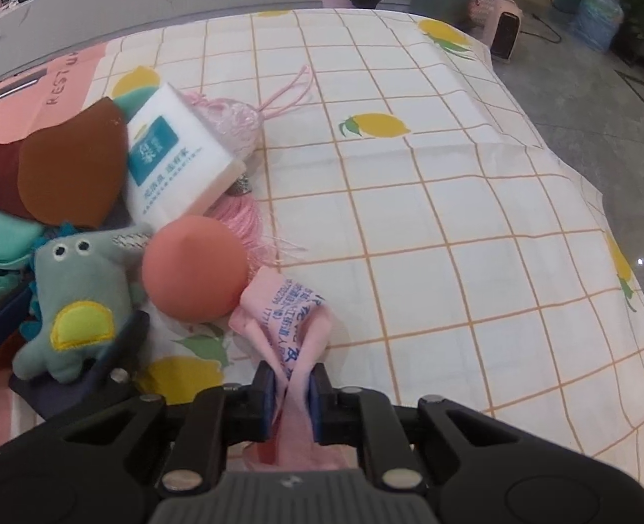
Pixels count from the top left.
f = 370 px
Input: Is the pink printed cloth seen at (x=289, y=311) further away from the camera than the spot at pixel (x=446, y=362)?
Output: No.
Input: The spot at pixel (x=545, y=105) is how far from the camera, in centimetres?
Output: Approx. 102.1 cm.
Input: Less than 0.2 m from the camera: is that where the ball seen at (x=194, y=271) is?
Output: Yes.
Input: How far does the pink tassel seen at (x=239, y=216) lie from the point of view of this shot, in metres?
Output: Approx. 0.206 m.
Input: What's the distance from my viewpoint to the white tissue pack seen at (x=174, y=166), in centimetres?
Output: Approx. 19.3 cm.
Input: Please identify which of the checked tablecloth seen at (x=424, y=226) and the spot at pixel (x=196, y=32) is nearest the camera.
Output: The checked tablecloth seen at (x=424, y=226).
